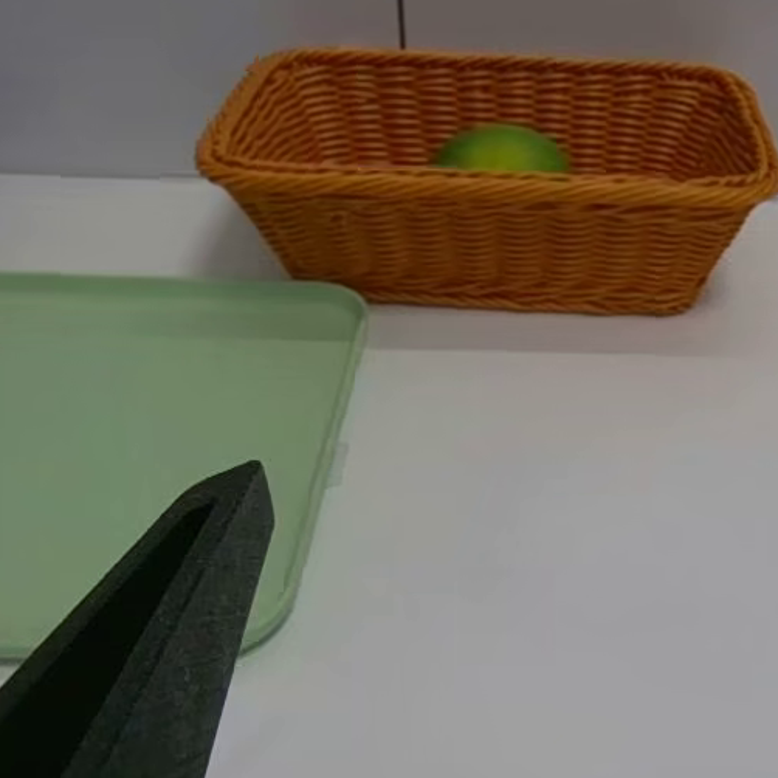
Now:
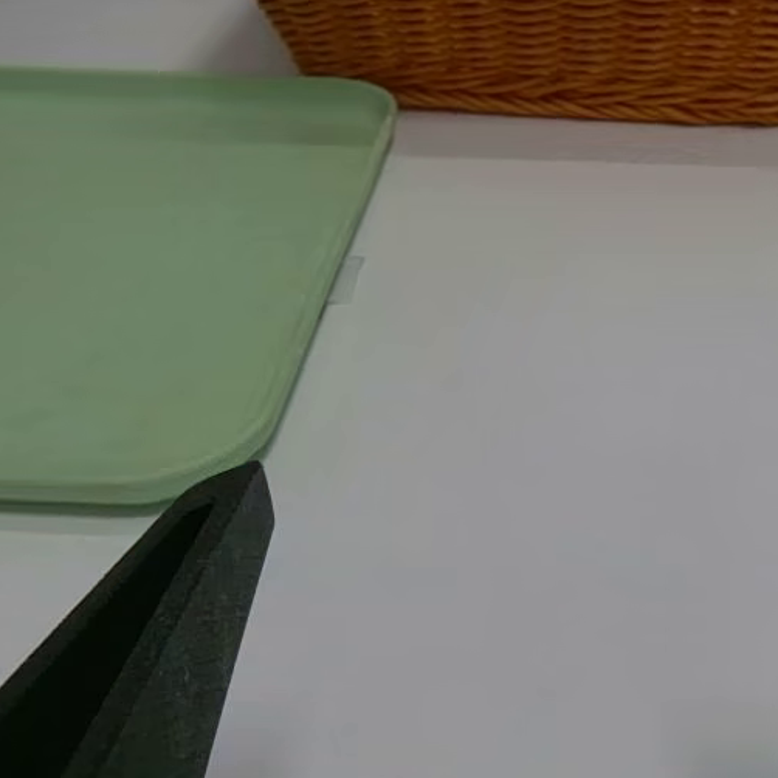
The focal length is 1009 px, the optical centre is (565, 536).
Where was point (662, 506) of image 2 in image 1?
[583, 649]
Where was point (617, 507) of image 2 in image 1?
[551, 652]
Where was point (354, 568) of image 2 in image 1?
[363, 706]
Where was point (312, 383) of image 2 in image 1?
[319, 556]
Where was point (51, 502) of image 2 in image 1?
hidden
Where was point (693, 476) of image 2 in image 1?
[606, 625]
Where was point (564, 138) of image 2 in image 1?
[503, 329]
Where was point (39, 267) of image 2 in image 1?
[93, 460]
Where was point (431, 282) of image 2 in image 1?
[404, 466]
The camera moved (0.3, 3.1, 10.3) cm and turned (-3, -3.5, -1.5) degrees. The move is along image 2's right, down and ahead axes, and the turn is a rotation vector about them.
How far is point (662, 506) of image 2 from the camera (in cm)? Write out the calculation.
In image 1: (583, 649)
Lens distortion: small
Corrected for the turn = (583, 649) rotated by (3, 3.5, 1.5) degrees = (642, 597)
Parallax in y = 597 - 506 = 91 px
Pixels from centre = 597 - 536 = 61 px
Depth = (focal length * move down - pixels from centre * move ahead) / parallax = (1009 * 3.1 - 61 * 10.3) / 91 = (3127.9 - 628.3) / 91 = 2499.6 / 91 = 27.5 cm
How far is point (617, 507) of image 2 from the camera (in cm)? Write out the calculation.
In image 1: (551, 652)
Lens distortion: small
Corrected for the turn = (551, 652) rotated by (3, 3.5, 1.5) degrees = (610, 599)
Parallax in y = 599 - 507 = 92 px
Pixels from centre = 599 - 536 = 63 px
Depth = (focal length * move down - pixels from centre * move ahead) / parallax = (1009 * 3.1 - 63 * 10.3) / 92 = (3127.9 - 648.9) / 92 = 2479 / 92 = 26.9 cm
